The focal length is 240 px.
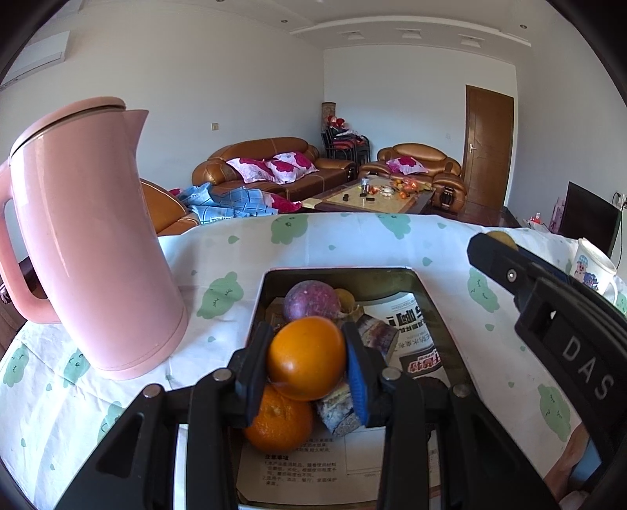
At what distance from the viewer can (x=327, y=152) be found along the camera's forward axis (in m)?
3.769

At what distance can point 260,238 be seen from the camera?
0.922 ft

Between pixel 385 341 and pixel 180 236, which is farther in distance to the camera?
pixel 180 236

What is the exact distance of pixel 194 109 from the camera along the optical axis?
6.415 ft

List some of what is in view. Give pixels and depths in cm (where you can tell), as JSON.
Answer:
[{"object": "smooth orange", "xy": [307, 357], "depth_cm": 9.1}, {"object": "round purple fruit", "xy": [312, 300], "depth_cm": 19.0}, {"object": "tin tray", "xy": [257, 310], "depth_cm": 18.6}, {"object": "pink kettle", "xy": [90, 235]}, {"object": "dimpled tangerine", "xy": [280, 420], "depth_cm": 11.3}]

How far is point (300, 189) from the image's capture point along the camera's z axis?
2.301 m

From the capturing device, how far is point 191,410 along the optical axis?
0.189 ft

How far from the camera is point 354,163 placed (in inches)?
132.72

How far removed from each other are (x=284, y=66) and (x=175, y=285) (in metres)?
3.974

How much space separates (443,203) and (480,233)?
3228mm

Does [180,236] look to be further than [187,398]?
Yes

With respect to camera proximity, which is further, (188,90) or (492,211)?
(492,211)

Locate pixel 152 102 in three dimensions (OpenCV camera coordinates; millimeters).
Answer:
(-1483, -1596, 1524)

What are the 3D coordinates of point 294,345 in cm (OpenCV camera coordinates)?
(-0.5, 3.1, 9.4)

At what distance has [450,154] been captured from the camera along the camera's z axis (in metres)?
3.179

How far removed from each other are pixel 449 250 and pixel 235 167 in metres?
2.342

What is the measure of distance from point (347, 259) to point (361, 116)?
4400 mm

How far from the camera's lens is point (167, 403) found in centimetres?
6.5
